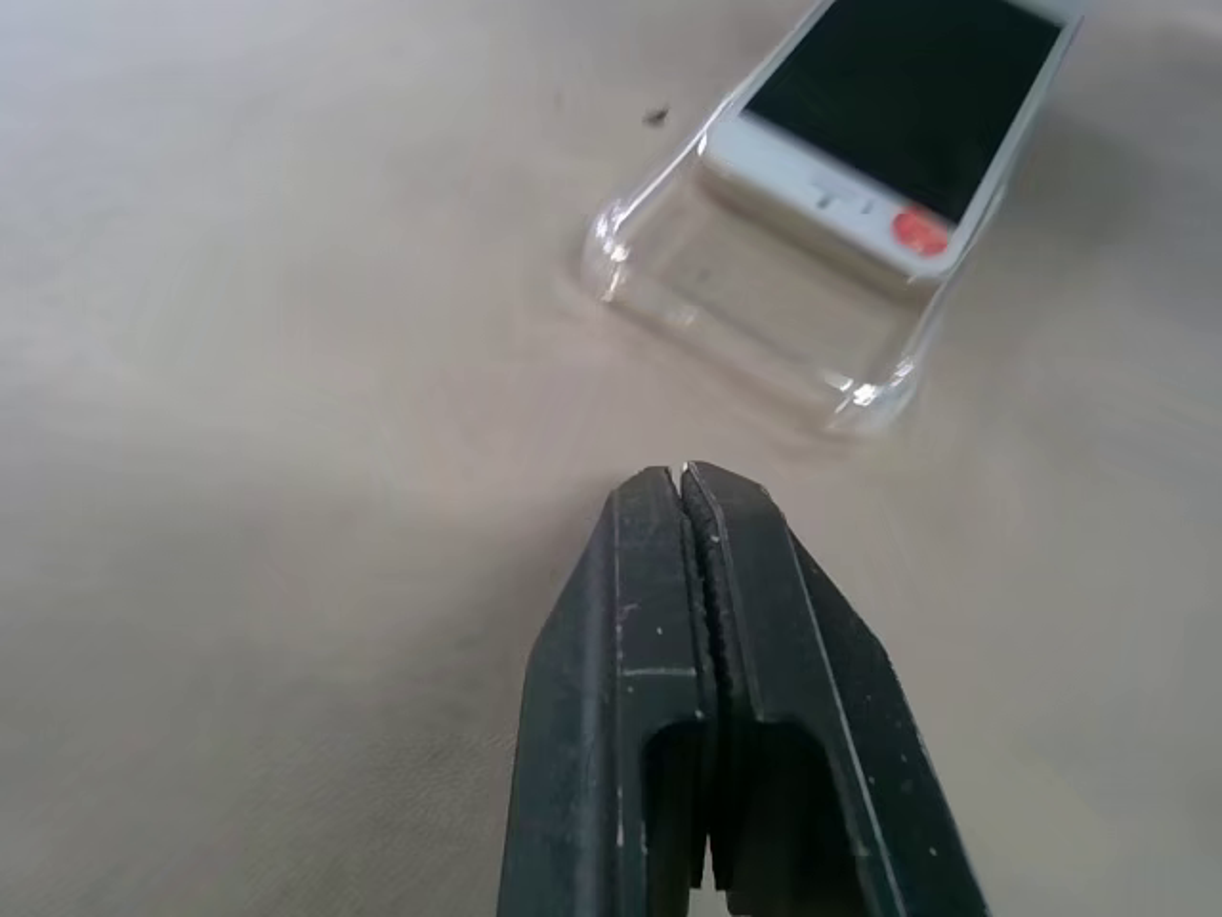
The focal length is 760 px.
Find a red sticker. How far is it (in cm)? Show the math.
Position in the image: (919, 234)
Opposite edges: (896, 216), (944, 251)
Size in the image = sqrt((944 - 896)^2 + (251 - 216)^2) = 59 px
Real size: about 1.1 cm
Depth = focal length * real size / size in the image = 760 * 1.1 / 59 = 14.2 cm
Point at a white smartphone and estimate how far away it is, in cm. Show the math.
Position in the image: (881, 128)
Opposite edges: (791, 35), (1015, 156)
Size in the image = sqrt((1015 - 791)^2 + (156 - 35)^2) = 255 px
Real size: about 5.5 cm
Depth = focal length * real size / size in the image = 760 * 5.5 / 255 = 16.4 cm
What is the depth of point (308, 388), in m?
0.108
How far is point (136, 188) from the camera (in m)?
0.121
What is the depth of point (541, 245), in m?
0.133
